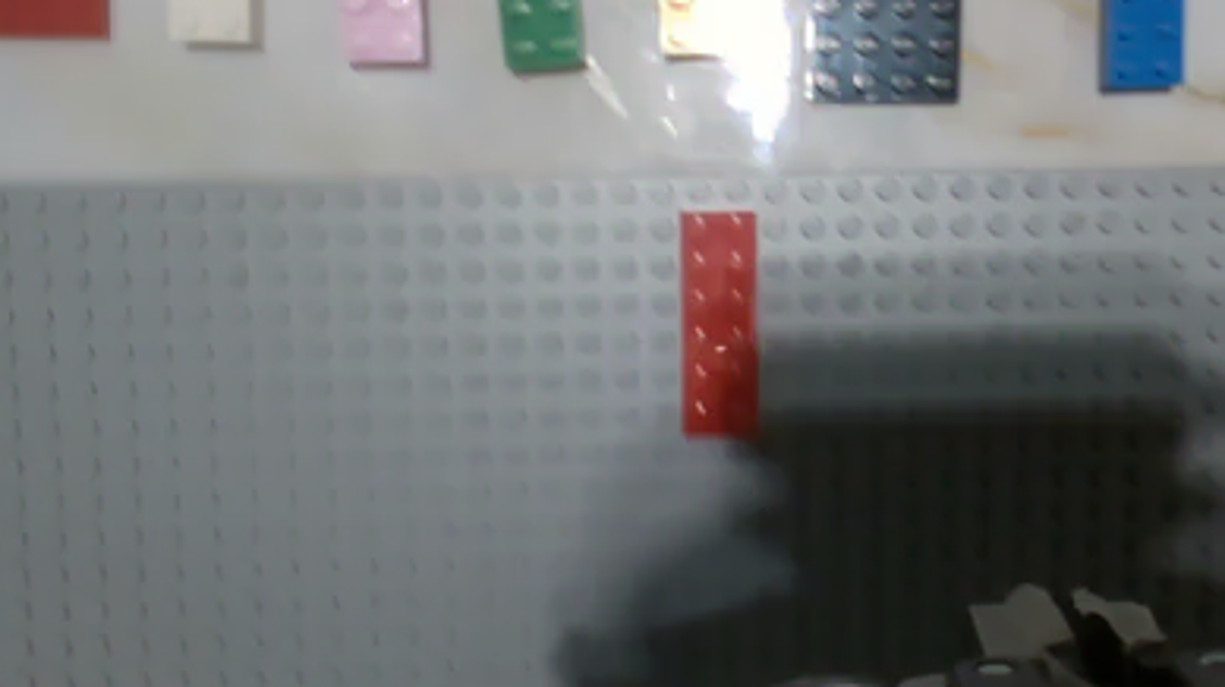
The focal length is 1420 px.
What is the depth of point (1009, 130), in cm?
31.6
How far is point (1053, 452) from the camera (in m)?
0.32
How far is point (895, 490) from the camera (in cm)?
32.1
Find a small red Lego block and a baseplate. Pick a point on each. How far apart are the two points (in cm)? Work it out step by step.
Small red Lego block: at (716, 231), depth ~ 31.5 cm
Baseplate: at (275, 546), depth ~ 32.0 cm
Gap in the image plane ~ 12.1 cm
Depth gap = 32.0 - 31.5 = 0.5 cm
Straight-line distance = sqrt(gap in the image plane**2 + depth gap**2) = sqrt(12.1**2 + 0.5**2) = 12.1 cm
